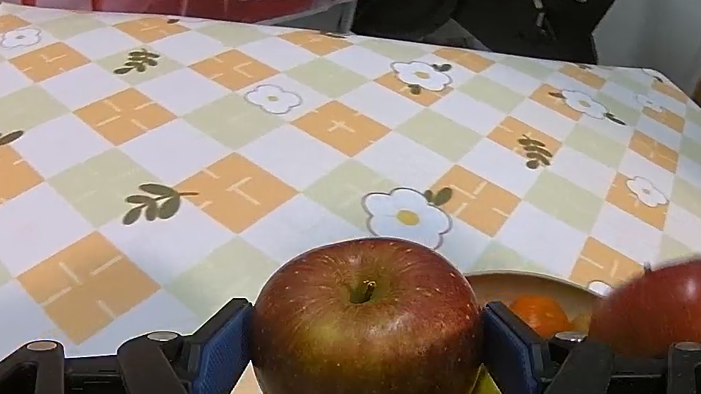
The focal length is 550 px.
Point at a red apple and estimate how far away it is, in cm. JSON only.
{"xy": [365, 335], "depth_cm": 12.4}
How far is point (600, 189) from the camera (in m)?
0.42
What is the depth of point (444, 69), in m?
0.53
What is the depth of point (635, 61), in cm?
146.5
